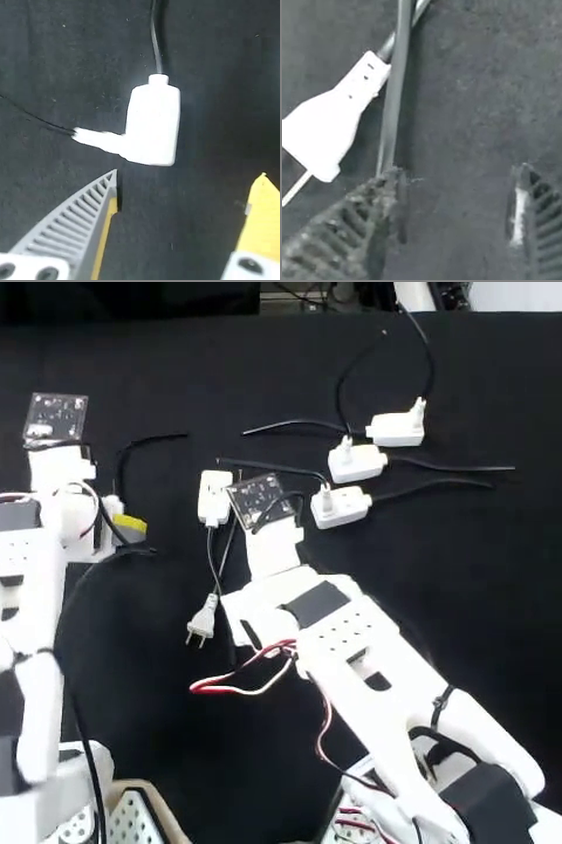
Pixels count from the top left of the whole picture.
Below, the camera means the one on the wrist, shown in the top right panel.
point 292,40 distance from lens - 16.1 cm.
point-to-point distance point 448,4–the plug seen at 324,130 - 5.2 cm.
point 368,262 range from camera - 10.1 cm.
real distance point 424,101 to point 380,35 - 2.4 cm.
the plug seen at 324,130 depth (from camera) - 15.3 cm.
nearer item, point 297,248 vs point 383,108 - Point 297,248.
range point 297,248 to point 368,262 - 1.4 cm.
